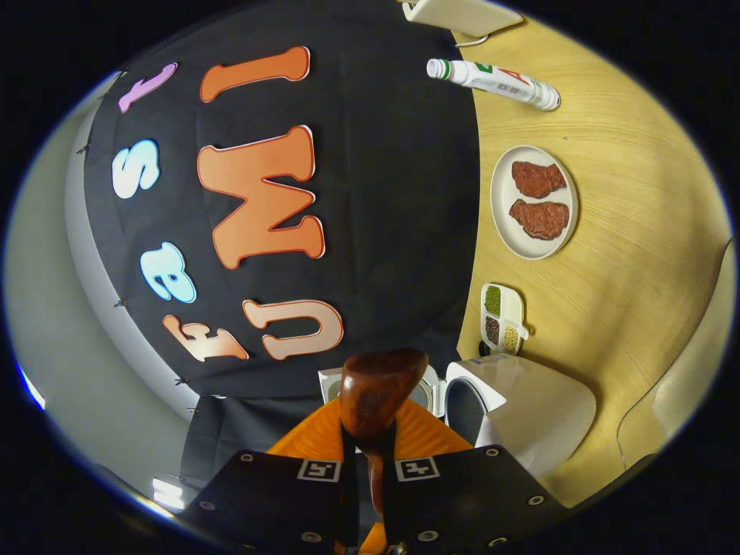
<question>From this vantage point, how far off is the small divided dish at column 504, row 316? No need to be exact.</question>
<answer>From where the picture was taken, the small divided dish at column 504, row 316 is about 48 centimetres away.</answer>
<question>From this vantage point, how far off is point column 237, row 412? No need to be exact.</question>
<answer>From where the picture was taken, point column 237, row 412 is about 78 centimetres away.</answer>
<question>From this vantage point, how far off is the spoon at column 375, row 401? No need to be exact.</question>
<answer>From where the picture was taken, the spoon at column 375, row 401 is about 8 centimetres away.</answer>
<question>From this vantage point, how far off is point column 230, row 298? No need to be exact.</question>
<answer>From where the picture was taken, point column 230, row 298 is about 65 centimetres away.</answer>
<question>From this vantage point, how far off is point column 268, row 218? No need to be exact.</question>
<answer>From where the picture was taken, point column 268, row 218 is about 56 centimetres away.</answer>
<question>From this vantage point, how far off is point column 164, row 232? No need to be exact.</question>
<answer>From where the picture was taken, point column 164, row 232 is about 53 centimetres away.</answer>
